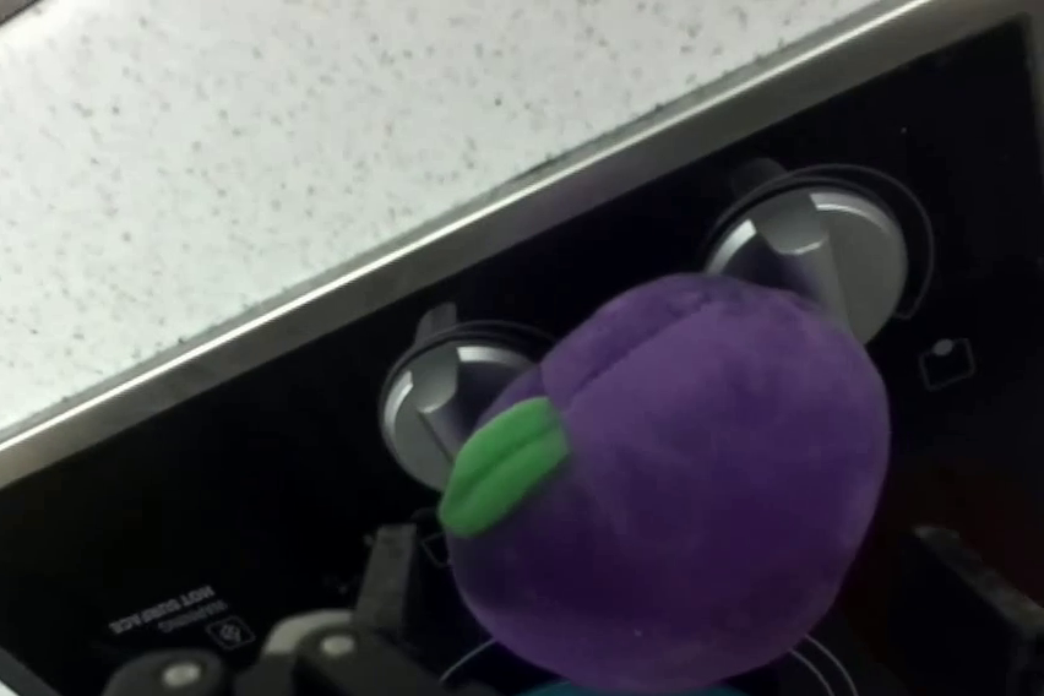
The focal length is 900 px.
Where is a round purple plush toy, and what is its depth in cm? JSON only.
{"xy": [668, 476], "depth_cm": 14.0}
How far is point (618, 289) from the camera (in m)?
0.183
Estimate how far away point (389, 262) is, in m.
0.179
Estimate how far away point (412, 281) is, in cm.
18.1
